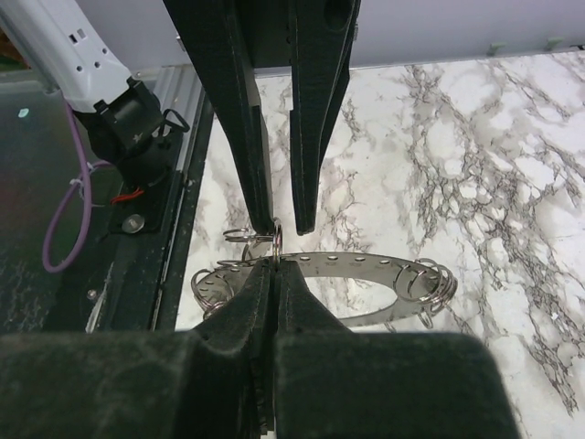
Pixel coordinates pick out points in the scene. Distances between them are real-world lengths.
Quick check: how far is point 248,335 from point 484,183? 0.474 metres.
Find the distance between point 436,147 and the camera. 0.508 metres.
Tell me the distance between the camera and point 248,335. 0.073 metres.
